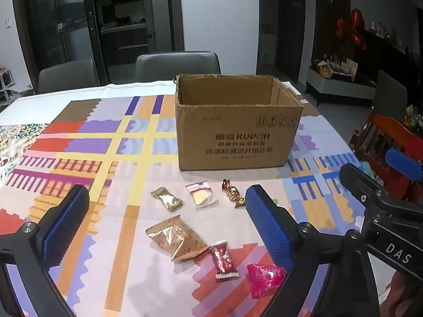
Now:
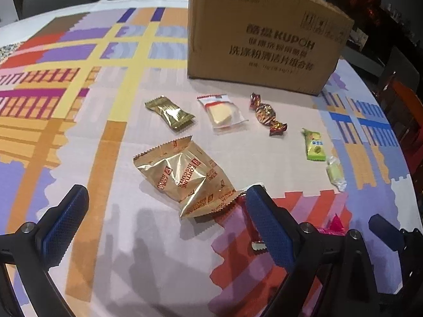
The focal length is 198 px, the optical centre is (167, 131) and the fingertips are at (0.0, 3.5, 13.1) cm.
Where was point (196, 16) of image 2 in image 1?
[180, 134]
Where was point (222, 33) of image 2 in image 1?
[198, 142]
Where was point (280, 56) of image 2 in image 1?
[244, 148]
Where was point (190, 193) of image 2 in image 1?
[176, 248]
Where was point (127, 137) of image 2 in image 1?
[140, 216]
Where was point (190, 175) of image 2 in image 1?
[176, 238]
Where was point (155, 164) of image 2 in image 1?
[157, 233]
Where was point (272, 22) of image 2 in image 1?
[233, 129]
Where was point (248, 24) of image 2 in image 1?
[216, 134]
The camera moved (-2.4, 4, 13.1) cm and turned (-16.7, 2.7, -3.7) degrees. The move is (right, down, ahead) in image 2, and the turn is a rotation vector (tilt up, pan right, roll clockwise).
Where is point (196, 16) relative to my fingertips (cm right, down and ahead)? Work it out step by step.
Same point in image 1: (180, 134)
Lens distortion: too large to triangulate
Depth by eye ≈ 19.8 cm
Right of the camera ≈ 3.4 cm
Down from the camera ≈ -13.1 cm
Offset = (right, down, depth) − fingertips = (3.4, -13.1, 19.8) − (0.0, 3.5, 13.1) = (3.4, -16.6, 6.7) cm
Between the fingers? no
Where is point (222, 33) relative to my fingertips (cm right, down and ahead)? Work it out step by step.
Same point in image 1: (198, 142)
Lens distortion: too large to triangulate
Depth by eye ≈ 21.0 cm
Right of the camera ≈ 6.6 cm
Down from the camera ≈ -11.7 cm
Offset = (right, down, depth) − fingertips = (6.6, -11.7, 21.0) − (0.0, 3.5, 13.1) = (6.6, -15.2, 7.9) cm
Between the fingers? no
